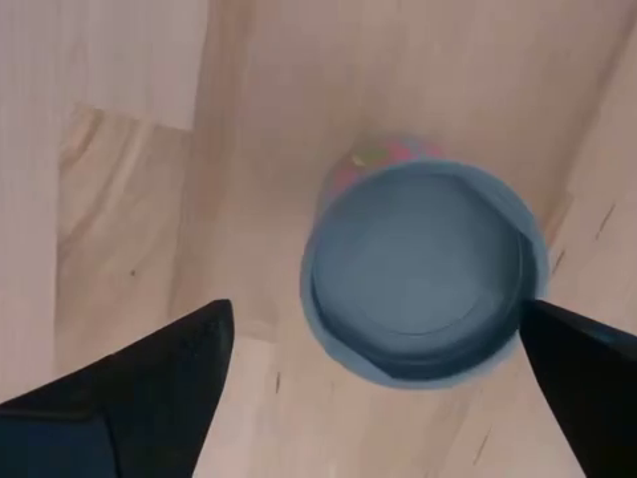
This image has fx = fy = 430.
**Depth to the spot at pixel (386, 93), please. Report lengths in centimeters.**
14.6

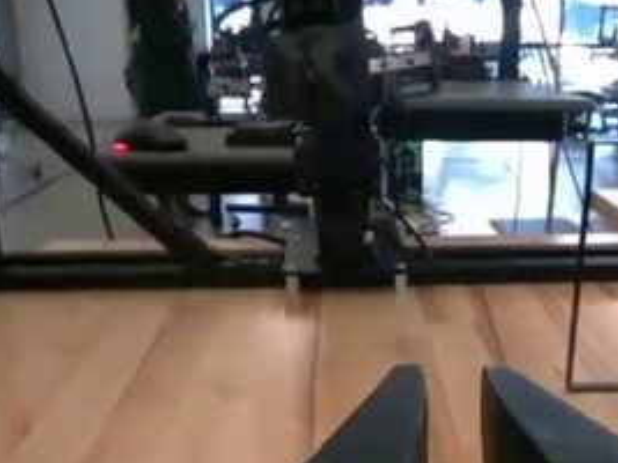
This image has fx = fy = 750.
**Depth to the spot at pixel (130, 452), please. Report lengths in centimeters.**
47.2

